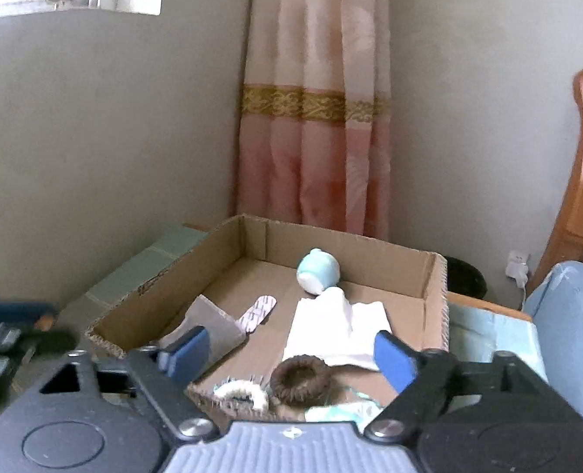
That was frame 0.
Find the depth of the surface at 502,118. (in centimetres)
81.3
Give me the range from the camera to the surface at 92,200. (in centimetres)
37.6
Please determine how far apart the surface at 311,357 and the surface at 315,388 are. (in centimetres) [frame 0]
2.9
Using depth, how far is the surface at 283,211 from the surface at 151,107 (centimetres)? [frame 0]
37.9
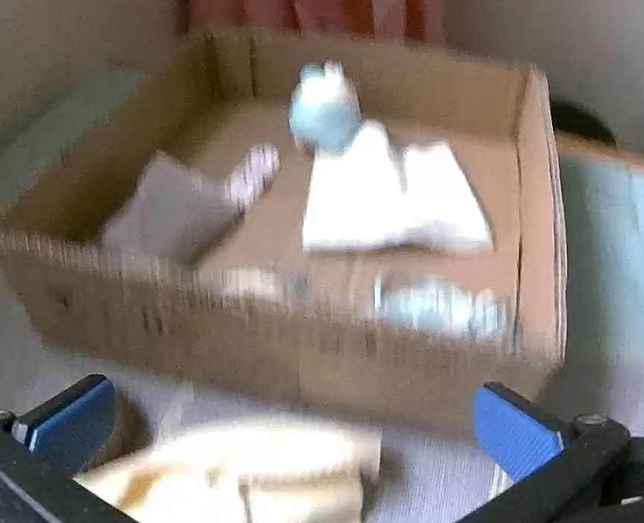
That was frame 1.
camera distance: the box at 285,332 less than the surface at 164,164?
Yes
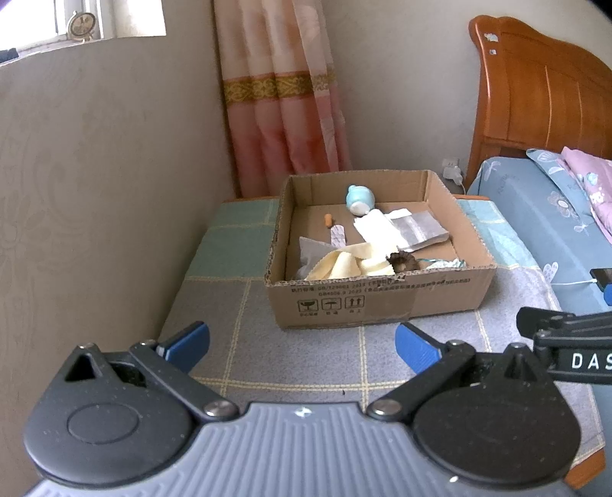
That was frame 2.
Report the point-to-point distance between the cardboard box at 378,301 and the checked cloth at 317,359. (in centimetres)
9.0
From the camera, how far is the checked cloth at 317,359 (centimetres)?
29.5
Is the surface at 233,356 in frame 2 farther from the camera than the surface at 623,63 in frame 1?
No
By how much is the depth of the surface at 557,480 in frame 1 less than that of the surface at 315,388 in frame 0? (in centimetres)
15.9
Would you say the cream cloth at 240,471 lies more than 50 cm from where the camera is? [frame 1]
No
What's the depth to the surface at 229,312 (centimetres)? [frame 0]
32.8
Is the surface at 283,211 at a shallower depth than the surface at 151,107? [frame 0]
No
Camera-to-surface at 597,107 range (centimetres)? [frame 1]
106.3
